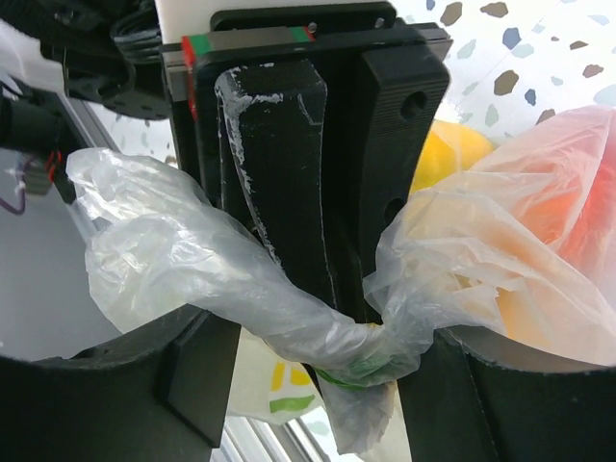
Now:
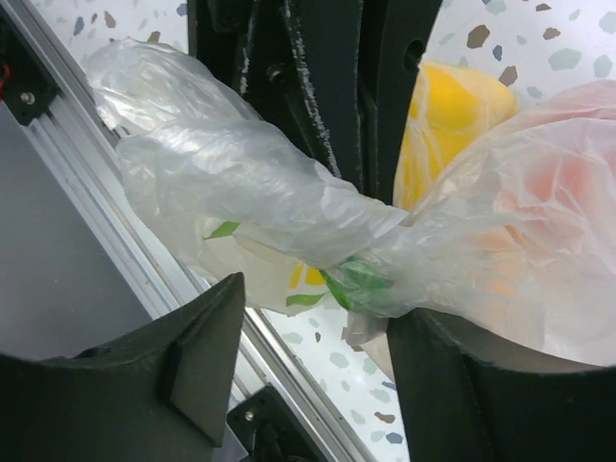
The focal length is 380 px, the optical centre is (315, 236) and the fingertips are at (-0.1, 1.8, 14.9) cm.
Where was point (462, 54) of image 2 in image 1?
[490, 102]
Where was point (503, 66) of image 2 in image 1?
[539, 111]
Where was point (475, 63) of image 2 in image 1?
[506, 109]
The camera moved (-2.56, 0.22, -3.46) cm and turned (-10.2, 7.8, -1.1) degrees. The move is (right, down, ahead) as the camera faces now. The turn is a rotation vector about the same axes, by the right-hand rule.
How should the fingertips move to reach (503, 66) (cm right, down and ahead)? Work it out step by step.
Same point in image 1: (539, 111)
Lens distortion: small
Corrected for the turn = (539, 111) rotated by (10.2, -7.8, 1.1) degrees = (490, 47)
Shift in y = 47 - 66 = -19 px
Pixels from centre = 47 - 236 = -189 px
Depth = (focal length * move down - pixels from centre * move ahead) / shift = (380 * 0.22 - (-189) * (-3.46)) / (-19) = (83.6 - 653.94) / (-19) = -570.34 / (-19) = 30.0 cm
Right of the camera: about 15.1 cm
Down from the camera: about -13.6 cm
Offset = (right, down, depth) - fingertips = (15.1, -13.6, 30.0) - (-0.1, 1.8, 14.9) = (15.2, -15.4, 15.1) cm
Is that point where the fingertips would close? no
